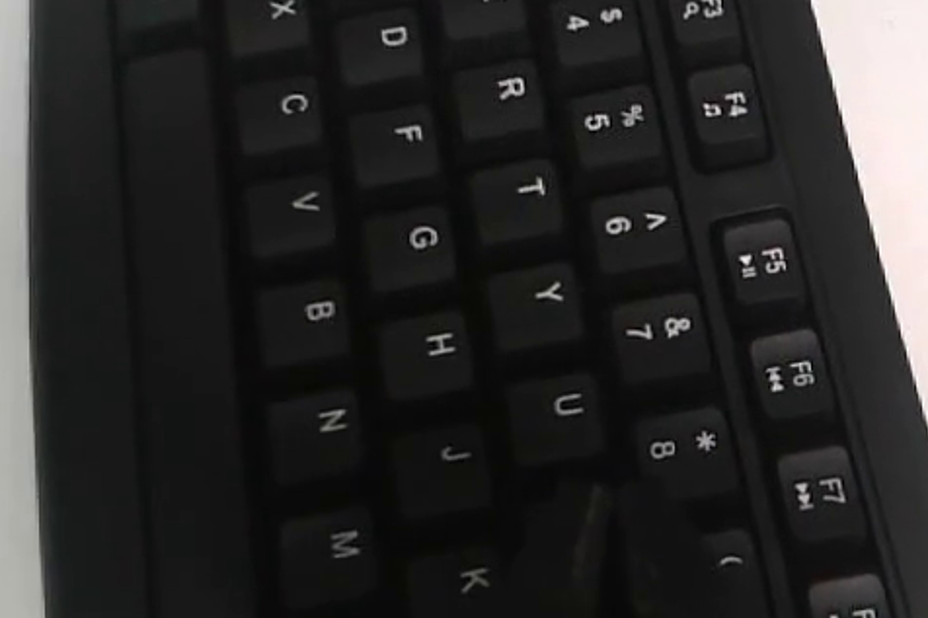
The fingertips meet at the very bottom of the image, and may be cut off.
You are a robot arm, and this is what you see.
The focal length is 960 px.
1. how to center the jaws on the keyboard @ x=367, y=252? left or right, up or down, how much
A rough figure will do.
4 cm left and 3 cm up
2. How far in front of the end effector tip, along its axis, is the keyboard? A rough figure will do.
5 cm
